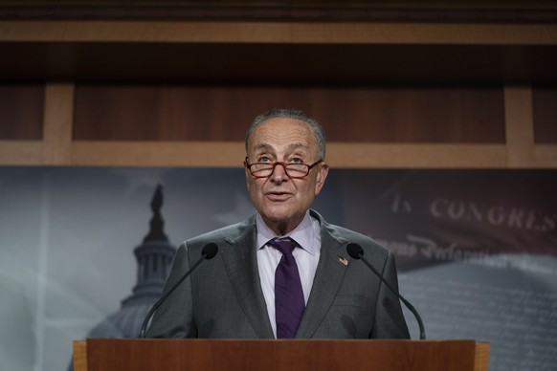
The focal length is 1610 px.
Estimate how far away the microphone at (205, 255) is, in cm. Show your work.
Edges: (215, 244), (139, 332)
True size across the view ≈ 19.2 cm
Size in pixels = √((215 − 139)² + (332 − 244)²) = 116 px
Distance from the camera = focal length × true size ÷ size in pixels = 1610 × 19.2 ÷ 116 = 266.5 cm
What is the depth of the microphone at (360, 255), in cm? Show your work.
Edges: (348, 243), (425, 334)
True size across the view ≈ 20.0 cm
Size in pixels = √((425 − 348)² + (334 − 243)²) = 119 px
Distance from the camera = focal length × true size ÷ size in pixels = 1610 × 20.0 ÷ 119 = 270.6 cm
